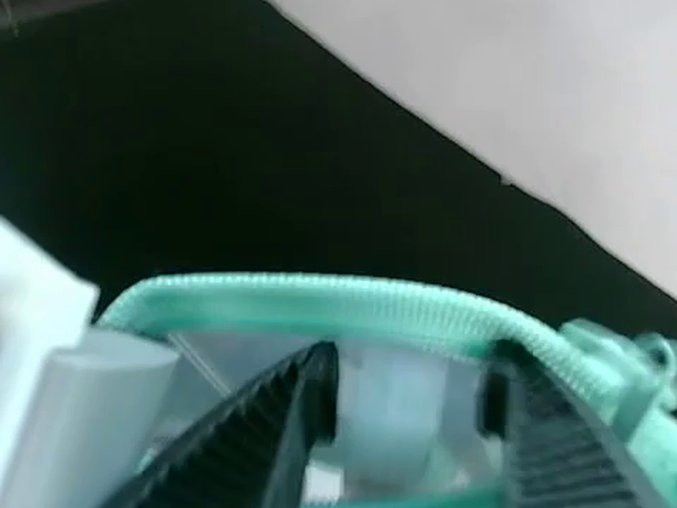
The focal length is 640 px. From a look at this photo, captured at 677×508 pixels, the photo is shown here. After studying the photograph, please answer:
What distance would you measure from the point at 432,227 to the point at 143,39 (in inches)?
11.43

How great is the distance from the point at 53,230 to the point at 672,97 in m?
0.41

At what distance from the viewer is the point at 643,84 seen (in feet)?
1.44

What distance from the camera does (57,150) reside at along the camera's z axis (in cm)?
44.1

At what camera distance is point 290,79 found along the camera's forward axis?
0.51m

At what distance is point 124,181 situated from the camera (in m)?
0.42

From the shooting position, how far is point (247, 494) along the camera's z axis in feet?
0.30

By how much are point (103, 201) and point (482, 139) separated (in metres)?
0.32

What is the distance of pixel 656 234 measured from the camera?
46.5 cm

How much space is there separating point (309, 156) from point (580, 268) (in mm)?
199

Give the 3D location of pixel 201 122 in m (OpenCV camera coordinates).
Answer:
(-0.096, -0.093, 0.464)

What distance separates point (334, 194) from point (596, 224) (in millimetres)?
224

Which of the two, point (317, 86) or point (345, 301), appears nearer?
point (345, 301)

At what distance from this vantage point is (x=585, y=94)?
0.47 metres

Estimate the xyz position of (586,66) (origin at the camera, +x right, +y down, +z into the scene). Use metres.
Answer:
(0.183, -0.139, 0.466)

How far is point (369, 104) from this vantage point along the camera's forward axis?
50.3 centimetres

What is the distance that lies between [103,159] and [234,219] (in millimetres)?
101

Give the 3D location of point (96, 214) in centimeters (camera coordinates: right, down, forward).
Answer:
(-14.6, -2.4, 40.5)

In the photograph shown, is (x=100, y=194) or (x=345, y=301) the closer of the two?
(x=345, y=301)

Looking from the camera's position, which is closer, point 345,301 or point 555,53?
point 345,301

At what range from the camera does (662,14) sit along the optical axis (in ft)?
1.36
